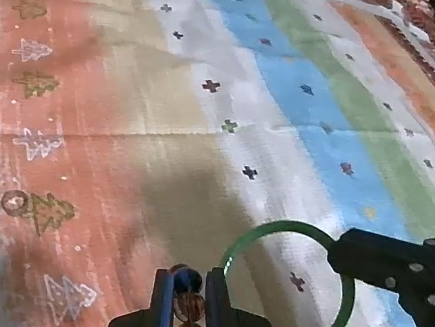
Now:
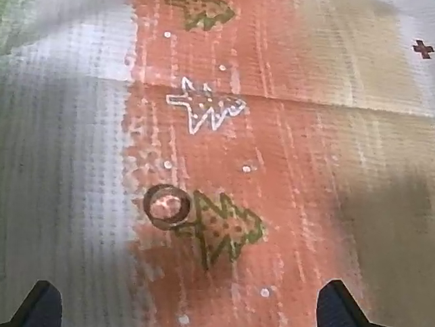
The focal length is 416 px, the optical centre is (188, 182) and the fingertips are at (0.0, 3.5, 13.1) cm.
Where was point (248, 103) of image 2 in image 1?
[66, 139]
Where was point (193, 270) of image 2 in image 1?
[32, 237]
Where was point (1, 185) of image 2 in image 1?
out of view
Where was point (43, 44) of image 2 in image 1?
out of view
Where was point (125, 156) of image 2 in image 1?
out of view
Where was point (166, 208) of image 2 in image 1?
[14, 204]
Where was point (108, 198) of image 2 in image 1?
out of view
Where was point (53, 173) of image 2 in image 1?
out of view
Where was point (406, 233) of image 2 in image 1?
[188, 210]
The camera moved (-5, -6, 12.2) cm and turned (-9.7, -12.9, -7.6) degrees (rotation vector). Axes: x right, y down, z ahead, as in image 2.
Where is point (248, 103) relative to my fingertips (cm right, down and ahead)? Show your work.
Same point in image 1: (66, 139)
Lens distortion: too large to triangulate
Depth ~ 22.7 cm
Right of the camera ~ 3.4 cm
Down from the camera ~ -4.4 cm
Offset = (right, down, depth) - fingertips = (3.4, -4.4, 22.7) - (0.0, 3.5, 13.1) = (3.4, -7.9, 9.6) cm
Between the fingers? no
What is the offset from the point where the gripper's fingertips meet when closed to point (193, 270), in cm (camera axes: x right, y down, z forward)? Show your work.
Same point in image 1: (32, 237)
Lens distortion: large, but it mostly cancels out here
Without the rotation = (32, 237) rotated by (9.7, 12.9, 7.6) degrees = (132, 151)
Parallax in y = 151 - 270 = -119 px
Pixels from centre = 151 - 182 = -31 px
Depth = (focal length * move down - pixels from centre * move ahead) / parallax = (416 * (-6) - (-31) * 12.2) / (-119) = (-2496 - (-378.2)) / (-119) = -2117.8 / (-119) = 17.8 cm
Right of the camera = (x - centre x) * depth / focal length = (193 - 188) * 17.8 / 416 = 0.2 cm
Down from the camera = (y - centre y) * depth / focal length = (270 - 182) * 17.8 / 416 = 3.8 cm
Offset = (right, down, depth) - fingertips = (0.2, 3.8, 17.8) - (0.0, 3.5, 13.1) = (0.2, 0.3, 4.7) cm
Between the fingers? no
